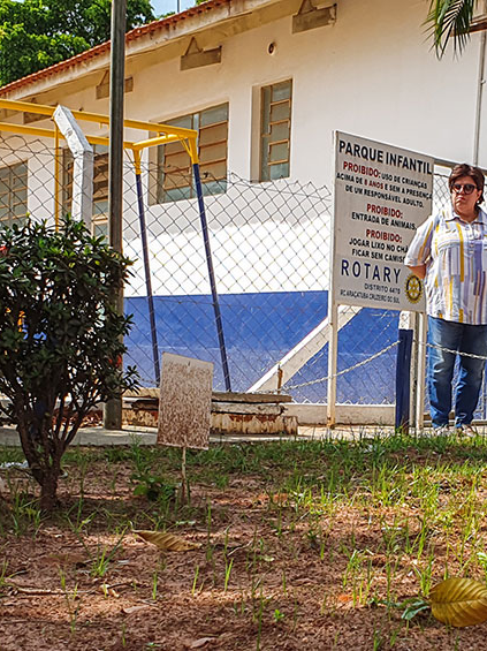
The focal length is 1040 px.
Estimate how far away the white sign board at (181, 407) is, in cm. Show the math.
Endpoints: (186, 356), (181, 447)
Physical span ≈ 34.3 cm
Span in the image = √((186 - 181)² + (447 - 356)²) = 91 px
Depth = focal length · physical span / span in the image = 1040 · 34.3 / 91 = 392.0 cm
